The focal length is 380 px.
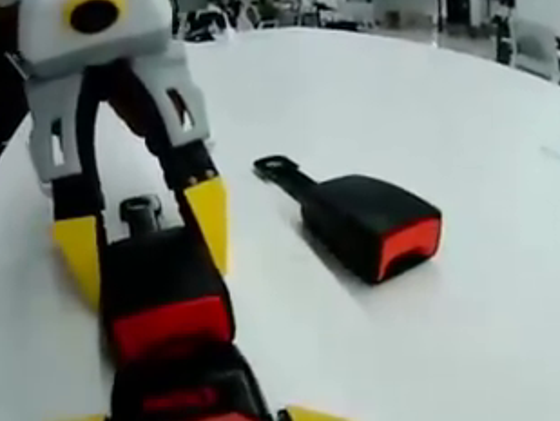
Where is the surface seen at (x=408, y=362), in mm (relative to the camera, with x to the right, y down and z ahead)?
(56, 59, 144)

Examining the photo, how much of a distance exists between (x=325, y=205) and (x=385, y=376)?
9.6 centimetres

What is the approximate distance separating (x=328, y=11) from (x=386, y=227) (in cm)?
603.5

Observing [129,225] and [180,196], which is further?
[129,225]

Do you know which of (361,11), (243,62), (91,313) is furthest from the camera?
(361,11)

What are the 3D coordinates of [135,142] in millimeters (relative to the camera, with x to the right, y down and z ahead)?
(-147, -73, 372)

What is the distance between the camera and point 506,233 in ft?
0.735

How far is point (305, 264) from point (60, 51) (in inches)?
6.36

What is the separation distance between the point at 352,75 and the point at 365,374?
22.79 inches

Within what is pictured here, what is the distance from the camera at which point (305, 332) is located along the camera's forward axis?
0.159 metres

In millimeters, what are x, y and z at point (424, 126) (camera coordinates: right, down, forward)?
(164, -94, 398)

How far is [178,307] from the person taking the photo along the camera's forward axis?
0.420 ft

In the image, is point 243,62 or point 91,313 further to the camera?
point 243,62

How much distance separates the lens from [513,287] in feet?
0.591

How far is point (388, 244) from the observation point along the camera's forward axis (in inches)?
6.78

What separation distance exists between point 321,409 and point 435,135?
32.8 centimetres

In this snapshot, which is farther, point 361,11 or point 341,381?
point 361,11

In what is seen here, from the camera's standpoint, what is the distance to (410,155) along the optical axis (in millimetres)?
326

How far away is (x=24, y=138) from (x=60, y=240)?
396 mm

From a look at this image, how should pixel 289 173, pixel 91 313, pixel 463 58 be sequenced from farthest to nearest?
pixel 463 58
pixel 289 173
pixel 91 313

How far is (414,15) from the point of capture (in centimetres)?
524.7

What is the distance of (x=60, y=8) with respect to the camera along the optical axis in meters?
0.127

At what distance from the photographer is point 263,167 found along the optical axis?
28.9 cm
